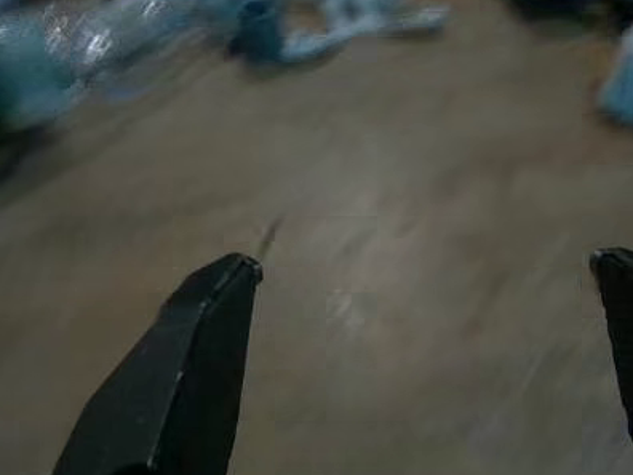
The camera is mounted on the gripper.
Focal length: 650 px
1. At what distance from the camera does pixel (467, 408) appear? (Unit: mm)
210
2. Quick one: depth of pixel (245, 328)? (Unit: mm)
105
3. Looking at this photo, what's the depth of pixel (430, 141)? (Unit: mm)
315
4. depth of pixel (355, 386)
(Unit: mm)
222
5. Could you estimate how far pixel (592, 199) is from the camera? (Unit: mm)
271
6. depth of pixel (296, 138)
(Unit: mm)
333
